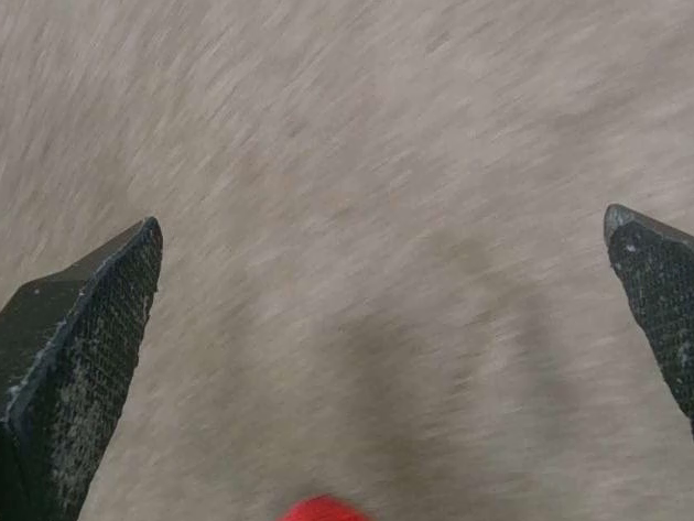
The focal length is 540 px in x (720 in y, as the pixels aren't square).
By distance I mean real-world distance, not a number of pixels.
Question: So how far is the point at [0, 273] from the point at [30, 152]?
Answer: About 3.9 centimeters.

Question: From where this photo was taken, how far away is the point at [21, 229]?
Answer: About 21.6 centimeters.

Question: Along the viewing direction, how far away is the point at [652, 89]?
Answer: About 20.4 centimeters.

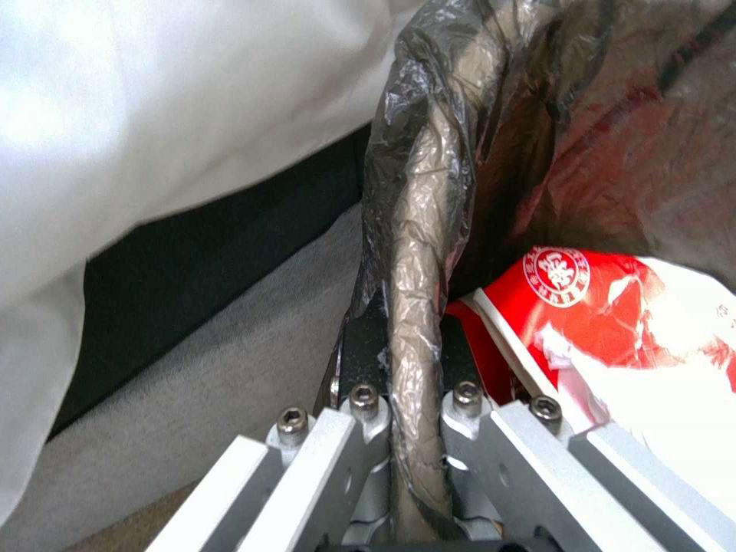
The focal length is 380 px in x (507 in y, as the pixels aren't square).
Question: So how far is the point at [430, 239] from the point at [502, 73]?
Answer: About 4.8 centimeters.

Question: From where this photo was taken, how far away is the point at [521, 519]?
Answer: About 8.0 centimeters.

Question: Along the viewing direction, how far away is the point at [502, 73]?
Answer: About 11.6 centimeters.

